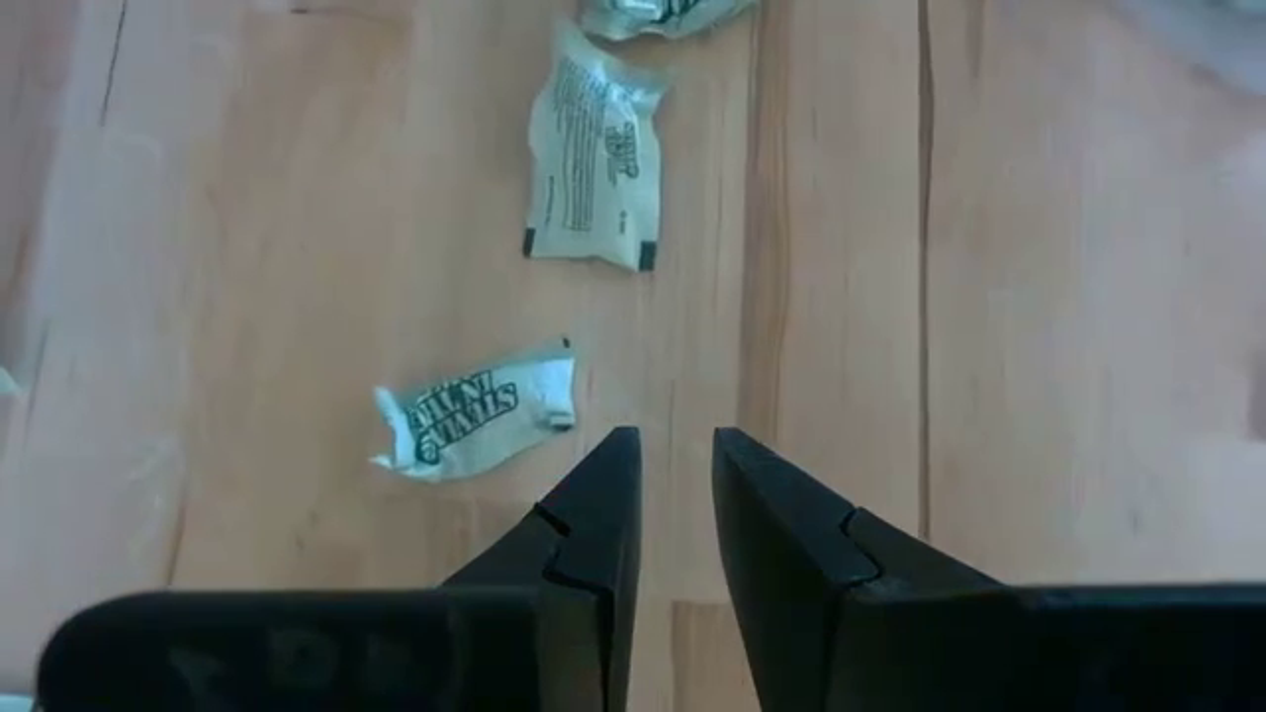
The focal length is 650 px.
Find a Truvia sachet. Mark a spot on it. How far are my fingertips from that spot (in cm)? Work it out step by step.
Where the fingertips would meet: pixel (691, 462), depth ≈ 10.9 cm
Truvia sachet: pixel (590, 135), depth ≈ 15.0 cm
Forward = object depth - fingertip depth = 15.0 - 10.9 = 4.1 cm
Right of the fingertips ≈ -1.9 cm
Down from the fingertips ≈ -6.9 cm
Total distance = √(forward² + right² + down²) = √(4.1² + (-1.9)² + (-6.9)²) = 8.2 cm
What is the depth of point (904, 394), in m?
0.154
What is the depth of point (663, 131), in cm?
16.3
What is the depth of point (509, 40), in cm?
16.6
